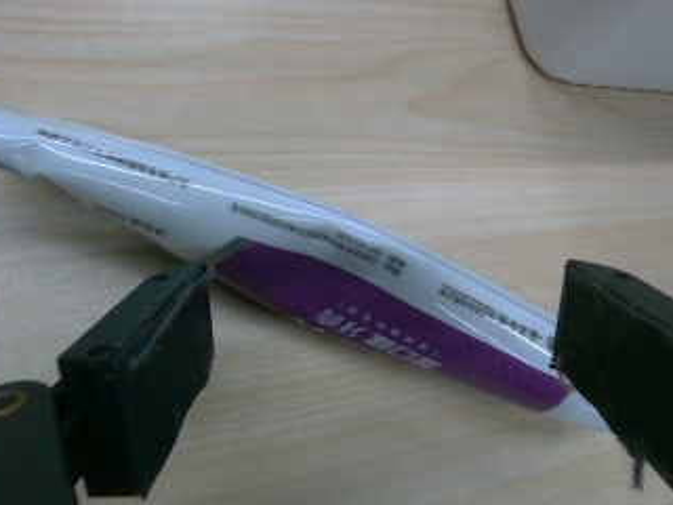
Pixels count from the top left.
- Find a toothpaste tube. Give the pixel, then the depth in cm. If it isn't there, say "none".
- (324, 285), 12 centimetres
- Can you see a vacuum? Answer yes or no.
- no
